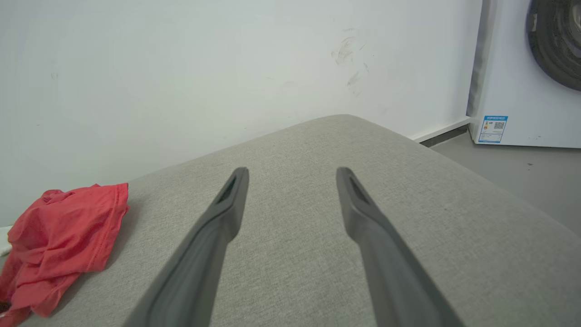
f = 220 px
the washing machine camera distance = 653 millimeters
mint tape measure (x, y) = not in the image
